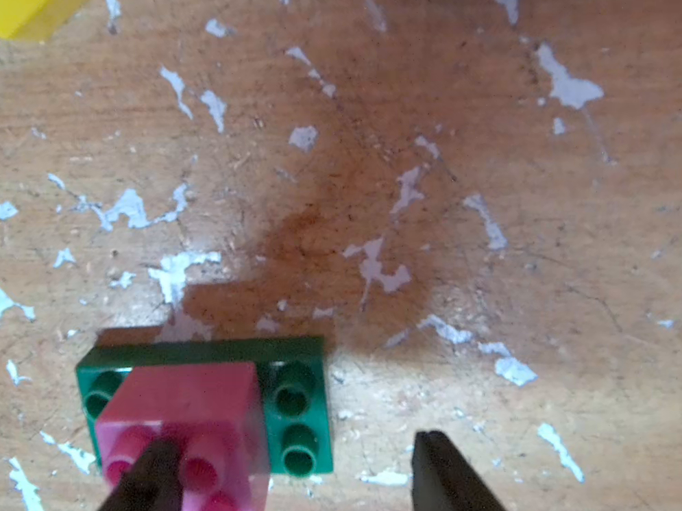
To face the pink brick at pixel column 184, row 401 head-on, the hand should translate 0.9 inches to the left and 0.3 inches up.
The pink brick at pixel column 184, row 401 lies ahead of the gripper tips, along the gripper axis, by 0.2 inches.
